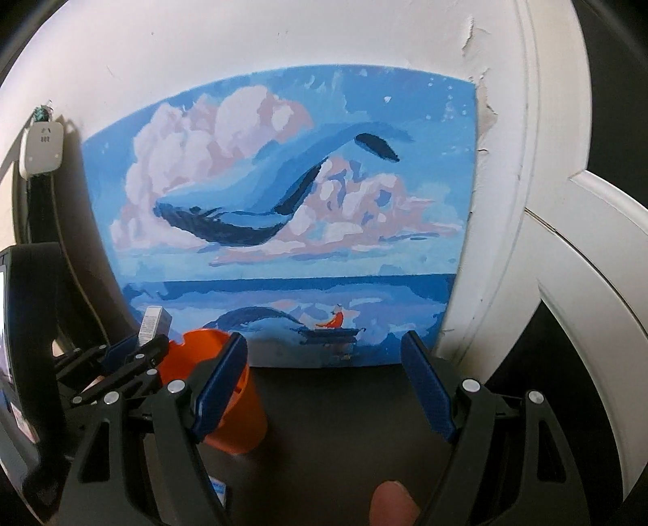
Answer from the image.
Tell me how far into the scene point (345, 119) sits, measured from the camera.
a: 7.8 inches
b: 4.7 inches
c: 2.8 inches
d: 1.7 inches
a
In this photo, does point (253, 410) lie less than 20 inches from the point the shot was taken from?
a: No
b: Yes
b
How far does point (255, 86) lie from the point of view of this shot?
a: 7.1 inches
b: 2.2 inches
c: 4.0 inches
a
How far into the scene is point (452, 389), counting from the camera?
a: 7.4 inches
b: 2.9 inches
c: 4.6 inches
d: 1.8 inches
b
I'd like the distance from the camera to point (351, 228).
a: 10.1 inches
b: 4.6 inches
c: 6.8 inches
a
